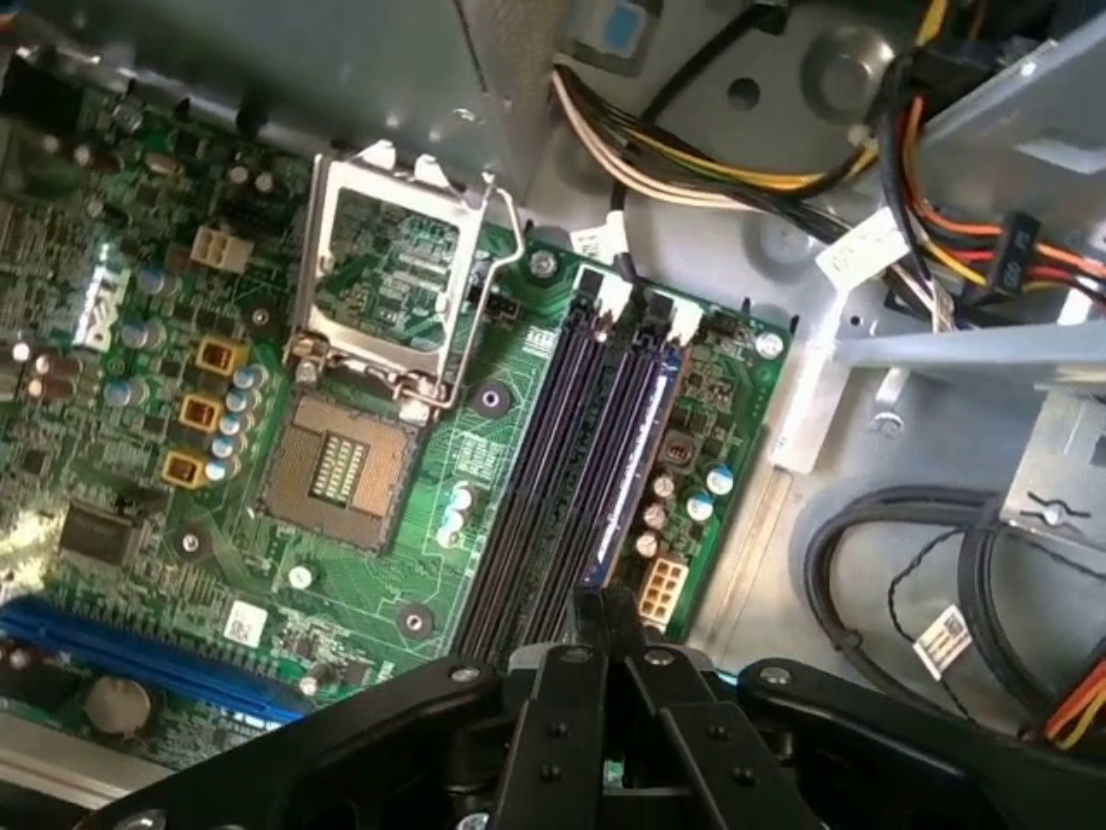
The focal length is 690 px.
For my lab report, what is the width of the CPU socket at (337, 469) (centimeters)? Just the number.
4.2
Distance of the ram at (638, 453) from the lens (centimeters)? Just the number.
19.8
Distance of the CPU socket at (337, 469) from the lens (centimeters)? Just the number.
21.2
